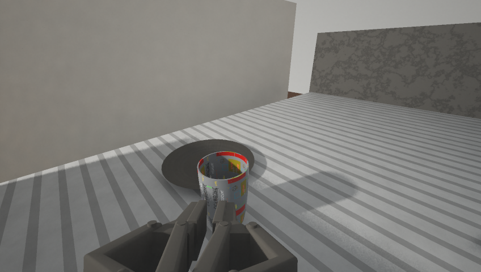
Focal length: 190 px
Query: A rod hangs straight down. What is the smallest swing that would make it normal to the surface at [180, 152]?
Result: Approximately 17°
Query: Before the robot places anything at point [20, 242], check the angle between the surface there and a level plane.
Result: Approximately 0°
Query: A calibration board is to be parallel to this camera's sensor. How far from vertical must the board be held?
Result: Approximately 25°
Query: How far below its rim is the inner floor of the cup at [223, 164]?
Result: Approximately 11.7 centimeters
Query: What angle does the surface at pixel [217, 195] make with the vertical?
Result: Approximately 1°
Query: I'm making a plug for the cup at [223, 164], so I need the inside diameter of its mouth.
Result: Approximately 8.4 centimeters
